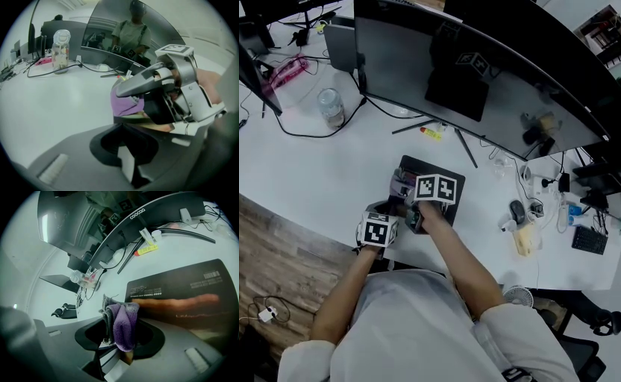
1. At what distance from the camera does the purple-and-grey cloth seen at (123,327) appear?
70 mm.
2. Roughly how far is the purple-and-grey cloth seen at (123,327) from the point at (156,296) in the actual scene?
79 mm.
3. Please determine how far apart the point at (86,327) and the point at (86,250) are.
283 mm.
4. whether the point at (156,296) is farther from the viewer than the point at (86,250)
No.
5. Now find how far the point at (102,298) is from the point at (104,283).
92 mm.
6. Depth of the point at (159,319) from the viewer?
73 mm.
